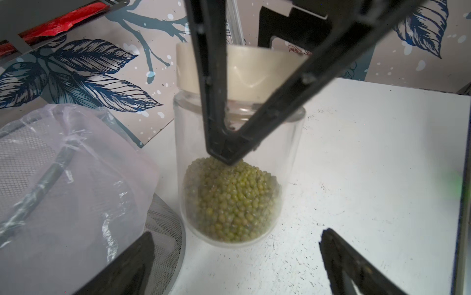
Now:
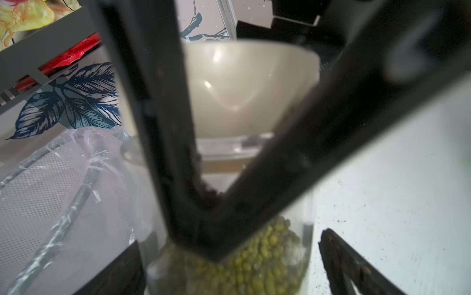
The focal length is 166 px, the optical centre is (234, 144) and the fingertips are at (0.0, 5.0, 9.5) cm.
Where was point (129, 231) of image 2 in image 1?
[103, 217]
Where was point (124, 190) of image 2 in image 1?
[102, 172]
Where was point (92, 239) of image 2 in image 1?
[60, 221]
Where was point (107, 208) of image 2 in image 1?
[80, 190]
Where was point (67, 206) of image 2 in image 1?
[33, 184]
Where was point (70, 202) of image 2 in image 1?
[38, 180]
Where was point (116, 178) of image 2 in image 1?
[93, 160]
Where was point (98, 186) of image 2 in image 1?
[72, 167]
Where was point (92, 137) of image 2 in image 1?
[71, 115]
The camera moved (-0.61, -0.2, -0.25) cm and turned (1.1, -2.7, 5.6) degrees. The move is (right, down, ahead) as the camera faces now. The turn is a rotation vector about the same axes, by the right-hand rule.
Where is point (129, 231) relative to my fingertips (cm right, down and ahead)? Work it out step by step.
Same point in image 1: (103, 217)
Lens distortion: small
Without the rotation = (103, 217) rotated by (-1.1, 2.7, -5.6) degrees = (122, 230)
Parallax in x = 122 − 129 = -7 px, too small to triangulate
Depth ≈ 17.4 cm
Right of the camera ≈ -11.0 cm
Down from the camera ≈ 8.6 cm
From the fingertips = (right, down, depth) − fingertips = (-11.0, 8.6, 17.4) − (0.0, 5.0, 9.5) = (-11.0, 3.6, 7.9) cm
Between the fingers? no
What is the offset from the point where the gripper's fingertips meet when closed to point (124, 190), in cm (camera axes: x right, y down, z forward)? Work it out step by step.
Same point in image 1: (102, 172)
Lens distortion: small
Without the rotation = (102, 172) rotated by (-1.1, 2.7, -5.6) degrees = (117, 186)
Parallax in x = 117 − 124 = -7 px, too small to triangulate
Depth ≈ 17.5 cm
Right of the camera ≈ -11.6 cm
Down from the camera ≈ 4.6 cm
From the fingertips = (right, down, depth) − fingertips = (-11.6, 4.6, 17.5) − (0.0, 5.0, 9.5) = (-11.6, -0.4, 8.0) cm
Between the fingers? no
